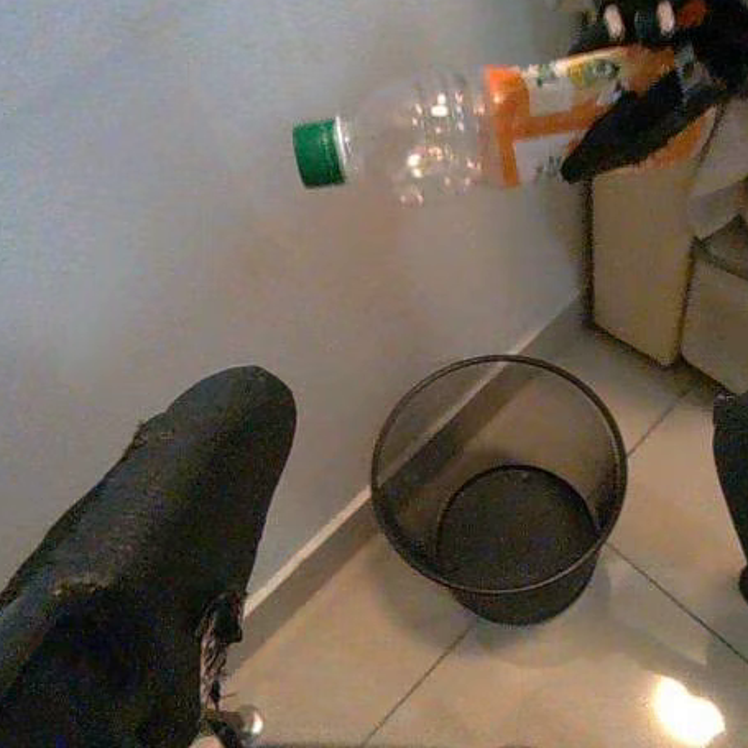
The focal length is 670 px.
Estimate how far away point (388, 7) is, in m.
0.482
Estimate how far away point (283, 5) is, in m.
0.425
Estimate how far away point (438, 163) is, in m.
0.308
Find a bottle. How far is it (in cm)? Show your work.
Location: (439, 132)
Endpoints: (298, 161), (613, 100)
Apparent size = √((613 - 298)² + (161 - 100)²) = 321 px
True size ≈ 14.1 cm
Depth = focal length × true size / apparent size = 670 × 14.1 / 321 = 29.4 cm
